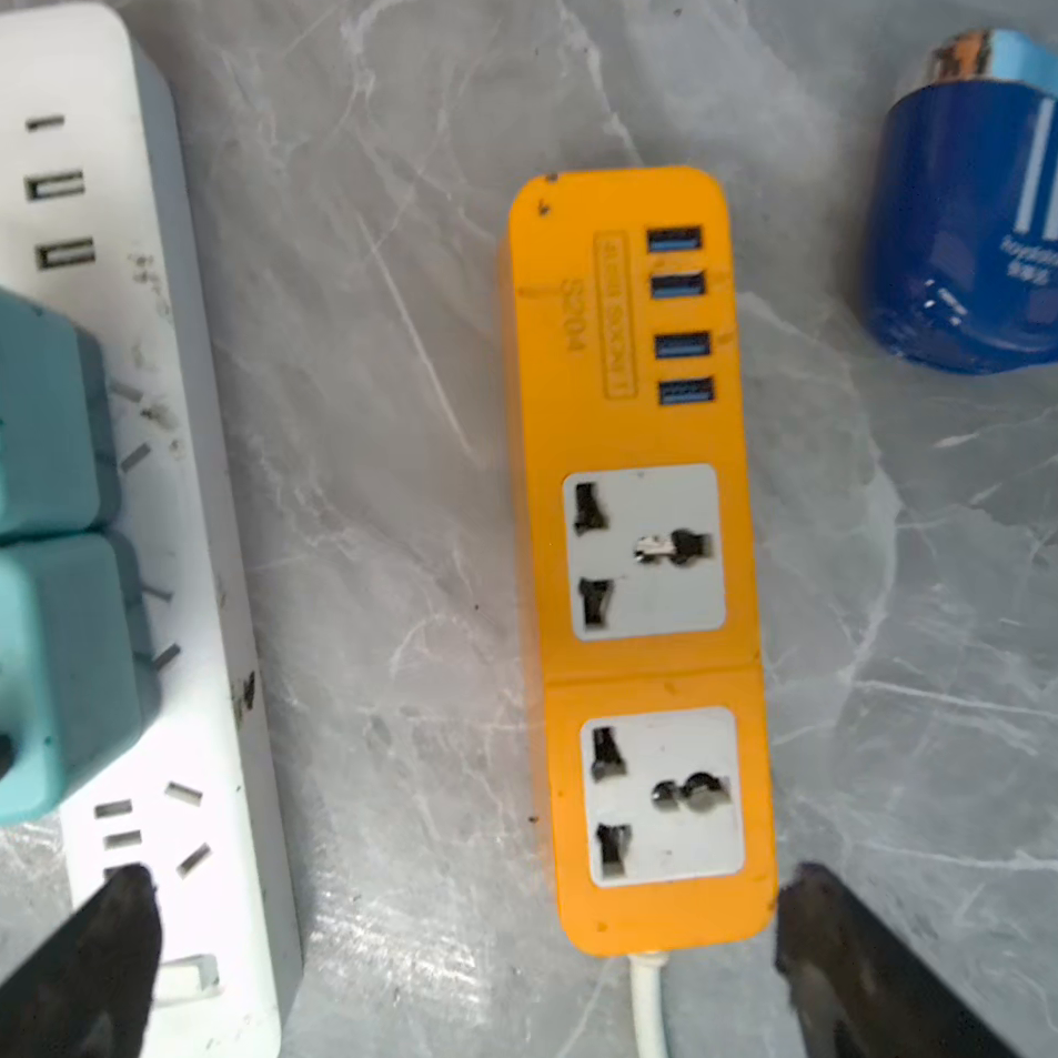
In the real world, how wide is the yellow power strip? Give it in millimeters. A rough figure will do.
Approximately 51 mm
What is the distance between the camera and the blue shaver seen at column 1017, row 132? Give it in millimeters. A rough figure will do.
Approximately 165 mm
